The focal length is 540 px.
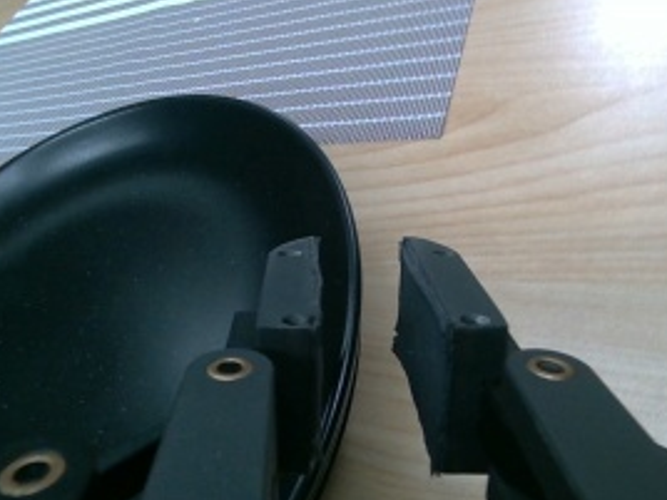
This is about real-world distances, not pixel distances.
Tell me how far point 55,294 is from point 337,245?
0.428 ft

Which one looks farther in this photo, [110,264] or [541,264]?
[110,264]

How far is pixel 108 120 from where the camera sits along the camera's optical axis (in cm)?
21.8

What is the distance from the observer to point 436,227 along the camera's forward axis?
0.19 m

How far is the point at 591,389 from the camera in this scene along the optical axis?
68mm

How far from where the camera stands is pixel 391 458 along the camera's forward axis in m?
0.15

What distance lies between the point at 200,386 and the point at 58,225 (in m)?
0.19

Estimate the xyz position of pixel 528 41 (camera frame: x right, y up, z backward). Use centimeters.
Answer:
(8.3, 8.9, -23.1)

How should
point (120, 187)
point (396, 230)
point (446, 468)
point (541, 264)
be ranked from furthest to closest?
point (120, 187), point (396, 230), point (541, 264), point (446, 468)

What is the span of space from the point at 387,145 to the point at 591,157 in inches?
3.01

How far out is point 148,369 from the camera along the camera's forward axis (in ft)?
0.58

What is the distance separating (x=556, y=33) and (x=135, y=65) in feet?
0.84

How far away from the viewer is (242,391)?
6.4 centimetres

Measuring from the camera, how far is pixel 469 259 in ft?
0.59

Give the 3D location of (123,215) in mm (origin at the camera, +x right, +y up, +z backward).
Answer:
(-84, 14, -214)

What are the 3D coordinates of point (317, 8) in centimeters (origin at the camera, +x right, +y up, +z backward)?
(-0.9, 13.9, -31.0)

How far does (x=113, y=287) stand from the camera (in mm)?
200

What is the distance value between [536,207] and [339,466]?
0.340 ft

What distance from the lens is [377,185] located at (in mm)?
212

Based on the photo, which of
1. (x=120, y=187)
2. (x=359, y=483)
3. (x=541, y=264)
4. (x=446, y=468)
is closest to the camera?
(x=446, y=468)

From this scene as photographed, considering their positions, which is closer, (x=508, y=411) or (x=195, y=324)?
(x=508, y=411)

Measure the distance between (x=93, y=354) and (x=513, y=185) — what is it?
159 millimetres

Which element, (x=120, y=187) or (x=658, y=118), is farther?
(x=120, y=187)
